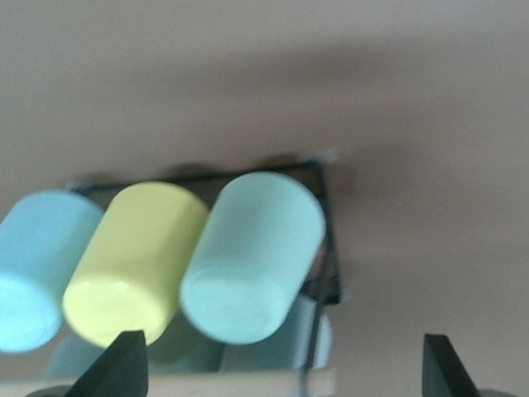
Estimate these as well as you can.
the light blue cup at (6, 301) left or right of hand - Left
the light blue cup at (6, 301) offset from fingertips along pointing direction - 0.094 m
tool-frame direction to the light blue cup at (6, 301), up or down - Down
